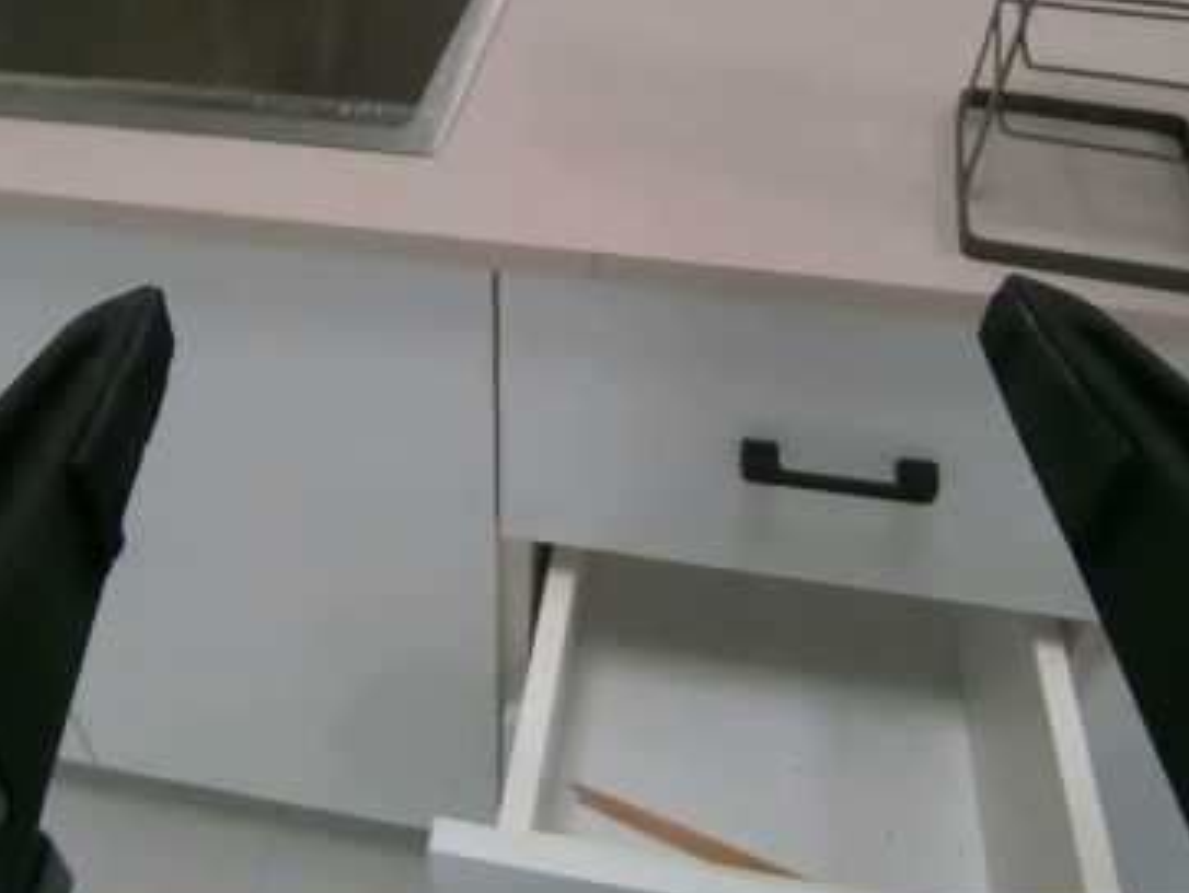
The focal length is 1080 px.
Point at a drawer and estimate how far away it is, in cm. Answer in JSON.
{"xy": [835, 720], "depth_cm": 75.4}
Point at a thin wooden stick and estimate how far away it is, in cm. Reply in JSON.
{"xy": [625, 812], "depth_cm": 70.8}
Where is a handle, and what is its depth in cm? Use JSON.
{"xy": [918, 474], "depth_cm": 55.2}
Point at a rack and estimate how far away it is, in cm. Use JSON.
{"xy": [1174, 11], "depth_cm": 69.3}
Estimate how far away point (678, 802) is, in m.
0.715
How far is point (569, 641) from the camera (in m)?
0.678
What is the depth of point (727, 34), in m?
0.660
